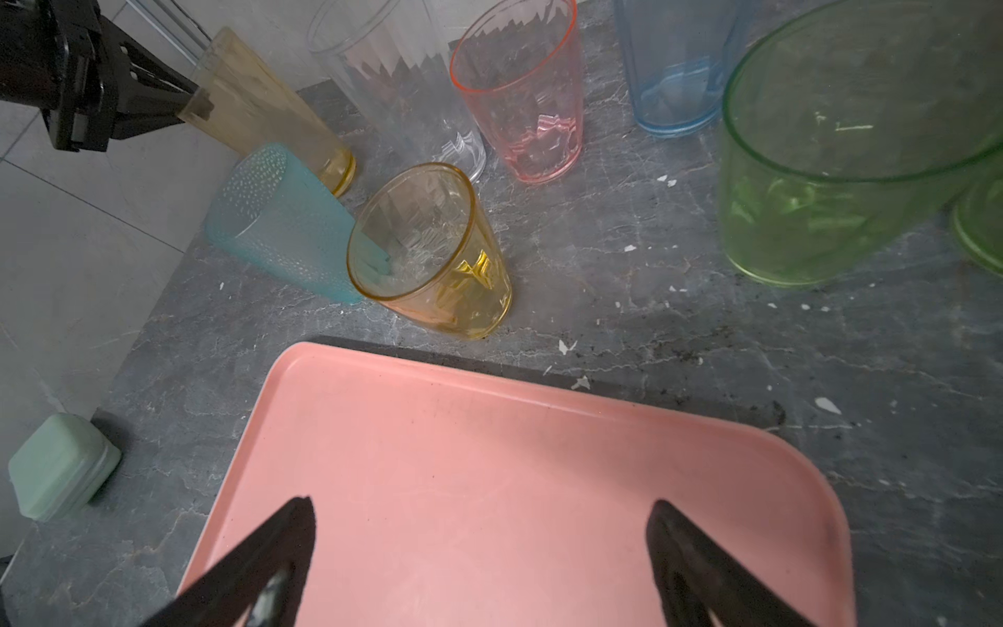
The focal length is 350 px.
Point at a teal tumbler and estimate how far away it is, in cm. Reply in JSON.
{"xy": [277, 220], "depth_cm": 22.7}
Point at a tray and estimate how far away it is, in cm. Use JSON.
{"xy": [486, 486], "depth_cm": 21.0}
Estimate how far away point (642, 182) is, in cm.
24.6
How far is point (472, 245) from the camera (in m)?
0.178
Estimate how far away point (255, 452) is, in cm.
30.0
